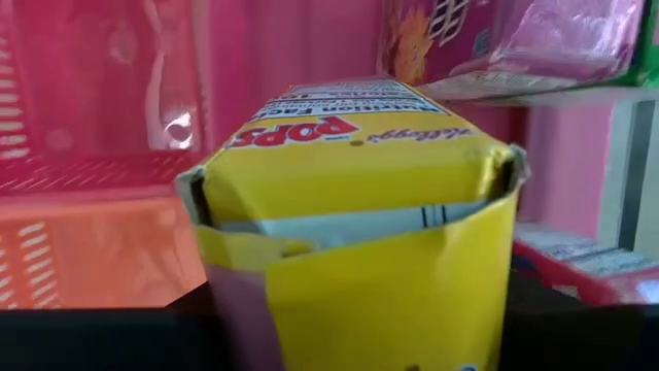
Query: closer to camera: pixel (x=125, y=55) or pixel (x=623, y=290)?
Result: Pixel (x=623, y=290).
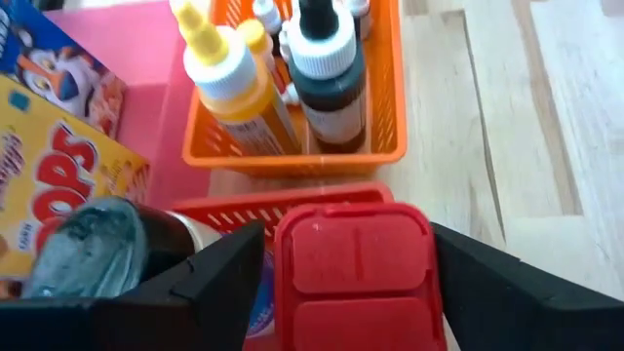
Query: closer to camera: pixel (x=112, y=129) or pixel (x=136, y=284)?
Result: Pixel (x=136, y=284).
